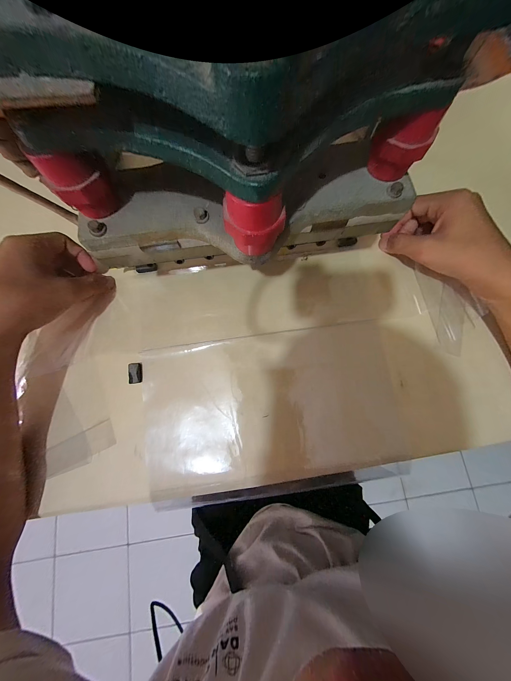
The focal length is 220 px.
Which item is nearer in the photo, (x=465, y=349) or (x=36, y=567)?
(x=465, y=349)

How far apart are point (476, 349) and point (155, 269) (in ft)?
1.279

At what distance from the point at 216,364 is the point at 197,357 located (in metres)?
0.024

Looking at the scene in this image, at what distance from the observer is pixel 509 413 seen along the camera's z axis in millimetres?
240

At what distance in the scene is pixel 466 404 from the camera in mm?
241

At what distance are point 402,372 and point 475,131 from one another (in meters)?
0.348

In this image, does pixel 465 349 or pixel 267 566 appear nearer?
pixel 465 349

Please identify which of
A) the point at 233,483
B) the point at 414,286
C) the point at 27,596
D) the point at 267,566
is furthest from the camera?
the point at 27,596

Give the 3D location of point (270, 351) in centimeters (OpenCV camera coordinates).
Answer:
(1.7, 1.2, 24.7)

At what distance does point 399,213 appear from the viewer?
0.573ft

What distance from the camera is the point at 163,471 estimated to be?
229mm

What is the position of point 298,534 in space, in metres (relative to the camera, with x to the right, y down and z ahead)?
(0.075, 0.341, 0.379)

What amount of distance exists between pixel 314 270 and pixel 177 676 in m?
0.428

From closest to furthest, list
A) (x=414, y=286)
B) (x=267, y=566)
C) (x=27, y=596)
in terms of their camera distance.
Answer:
(x=414, y=286) → (x=267, y=566) → (x=27, y=596)

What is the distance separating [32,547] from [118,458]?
1305mm

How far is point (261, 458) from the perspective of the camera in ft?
0.752

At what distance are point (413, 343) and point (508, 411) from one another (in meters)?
0.126

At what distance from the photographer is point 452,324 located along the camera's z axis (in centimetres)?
25.2

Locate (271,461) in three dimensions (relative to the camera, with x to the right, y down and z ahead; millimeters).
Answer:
(17, 128, 229)

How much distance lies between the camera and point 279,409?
23.9 centimetres

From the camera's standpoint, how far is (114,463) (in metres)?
0.229

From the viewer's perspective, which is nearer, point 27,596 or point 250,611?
point 250,611

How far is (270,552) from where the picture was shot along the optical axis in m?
0.362
